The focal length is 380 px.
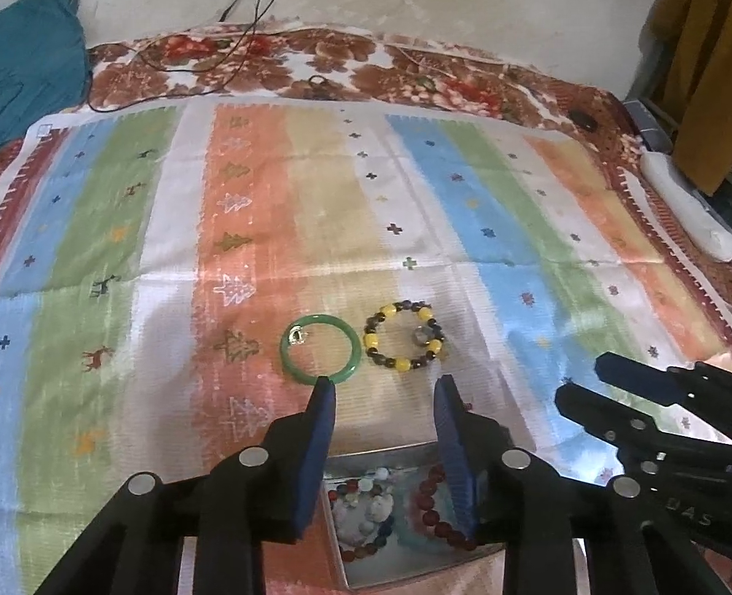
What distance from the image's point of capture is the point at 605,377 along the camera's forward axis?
0.184 metres

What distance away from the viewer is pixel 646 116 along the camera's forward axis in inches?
36.05

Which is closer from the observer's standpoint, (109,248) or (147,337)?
(147,337)

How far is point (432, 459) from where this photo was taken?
0.898 ft

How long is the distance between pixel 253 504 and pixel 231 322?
291 millimetres

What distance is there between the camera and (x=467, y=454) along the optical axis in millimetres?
83

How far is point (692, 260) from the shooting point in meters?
0.636

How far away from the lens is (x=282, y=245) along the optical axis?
1.349ft

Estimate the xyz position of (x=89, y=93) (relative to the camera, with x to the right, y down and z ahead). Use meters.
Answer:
(-0.582, -0.420, 0.543)

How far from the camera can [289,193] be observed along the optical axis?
468mm

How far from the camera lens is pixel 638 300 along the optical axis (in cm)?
49.2

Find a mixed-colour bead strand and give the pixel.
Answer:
[362, 497]

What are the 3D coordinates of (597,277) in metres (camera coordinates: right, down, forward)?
(0.354, -0.030, 0.500)

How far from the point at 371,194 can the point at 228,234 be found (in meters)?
0.199

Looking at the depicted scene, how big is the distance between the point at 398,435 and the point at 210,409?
0.526 feet

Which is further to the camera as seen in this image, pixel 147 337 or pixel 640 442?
pixel 147 337

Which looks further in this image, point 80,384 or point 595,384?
point 595,384

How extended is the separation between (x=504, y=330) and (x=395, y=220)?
192 mm
